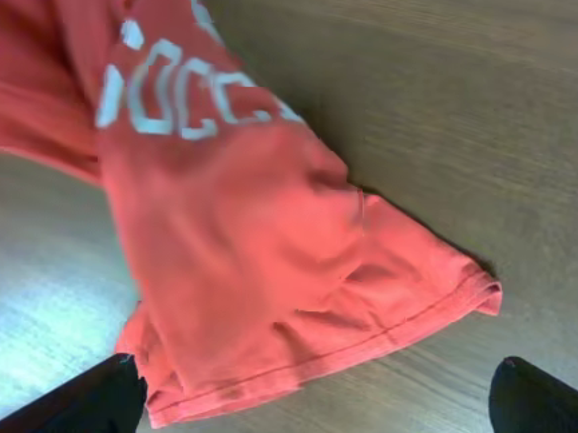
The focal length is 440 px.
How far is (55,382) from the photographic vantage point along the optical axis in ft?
1.521

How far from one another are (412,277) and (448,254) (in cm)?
3.4

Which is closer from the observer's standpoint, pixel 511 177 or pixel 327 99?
pixel 511 177

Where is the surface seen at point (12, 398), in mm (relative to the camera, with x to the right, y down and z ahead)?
(-296, 197, 481)

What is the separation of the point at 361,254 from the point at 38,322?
35.7 cm

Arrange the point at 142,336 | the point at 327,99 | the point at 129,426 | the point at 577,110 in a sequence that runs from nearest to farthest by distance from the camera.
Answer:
the point at 129,426 → the point at 577,110 → the point at 327,99 → the point at 142,336

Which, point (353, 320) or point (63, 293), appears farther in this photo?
point (63, 293)

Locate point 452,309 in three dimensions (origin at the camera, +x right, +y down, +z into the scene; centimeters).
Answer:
(13.1, 7.4, 33.9)

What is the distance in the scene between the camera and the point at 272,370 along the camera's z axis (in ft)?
1.226

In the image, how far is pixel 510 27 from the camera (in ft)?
1.098

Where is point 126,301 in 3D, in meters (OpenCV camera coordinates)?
(-0.160, 0.084, 0.439)

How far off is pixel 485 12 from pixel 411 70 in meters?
0.072

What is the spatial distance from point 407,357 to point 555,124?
0.716 ft

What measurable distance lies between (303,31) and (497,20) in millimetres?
163

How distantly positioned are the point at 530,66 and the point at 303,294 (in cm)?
25.5

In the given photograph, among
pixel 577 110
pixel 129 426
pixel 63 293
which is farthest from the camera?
pixel 63 293

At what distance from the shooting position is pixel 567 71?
320 millimetres

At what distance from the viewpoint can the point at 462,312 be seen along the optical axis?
33.6cm

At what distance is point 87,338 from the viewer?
45.2 centimetres

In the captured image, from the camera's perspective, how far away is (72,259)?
46.2 cm

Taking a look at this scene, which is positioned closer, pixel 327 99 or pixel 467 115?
pixel 467 115

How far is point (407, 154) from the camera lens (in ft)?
1.173

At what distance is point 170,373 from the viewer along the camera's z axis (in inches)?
15.93
